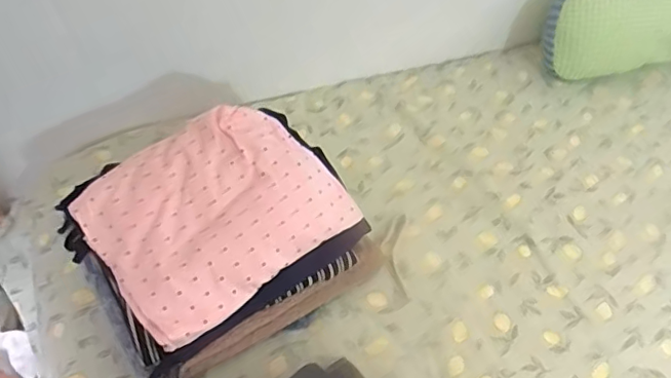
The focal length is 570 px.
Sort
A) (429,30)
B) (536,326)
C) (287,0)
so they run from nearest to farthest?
(536,326) < (287,0) < (429,30)

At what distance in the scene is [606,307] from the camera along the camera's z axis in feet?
2.588

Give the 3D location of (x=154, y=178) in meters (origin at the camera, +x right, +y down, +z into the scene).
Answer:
(-0.215, -0.013, 0.678)

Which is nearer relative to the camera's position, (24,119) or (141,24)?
(141,24)

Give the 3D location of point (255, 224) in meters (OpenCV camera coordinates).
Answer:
(-0.090, 0.040, 0.645)

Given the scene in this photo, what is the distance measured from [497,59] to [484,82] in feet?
0.268

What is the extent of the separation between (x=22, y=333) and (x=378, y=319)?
1.946ft

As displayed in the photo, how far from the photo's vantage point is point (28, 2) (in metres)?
0.713

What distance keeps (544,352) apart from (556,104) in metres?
0.456

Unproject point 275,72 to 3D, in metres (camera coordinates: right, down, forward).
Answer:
(-0.101, -0.196, 0.963)

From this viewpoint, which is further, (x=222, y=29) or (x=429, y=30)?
(x=429, y=30)

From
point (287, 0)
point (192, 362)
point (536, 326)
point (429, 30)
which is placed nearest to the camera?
point (192, 362)

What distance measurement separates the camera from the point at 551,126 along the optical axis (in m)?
0.971

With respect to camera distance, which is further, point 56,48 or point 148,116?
point 148,116

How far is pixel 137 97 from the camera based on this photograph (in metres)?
0.895

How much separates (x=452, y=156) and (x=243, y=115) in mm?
360

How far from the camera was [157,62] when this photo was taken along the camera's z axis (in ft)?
2.855

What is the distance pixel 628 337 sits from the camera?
76.7cm

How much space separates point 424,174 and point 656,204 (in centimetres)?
36.2

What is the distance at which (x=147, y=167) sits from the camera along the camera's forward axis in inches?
27.02

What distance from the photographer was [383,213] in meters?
0.847

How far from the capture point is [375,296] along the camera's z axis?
77.8cm

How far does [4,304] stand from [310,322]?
54.2cm
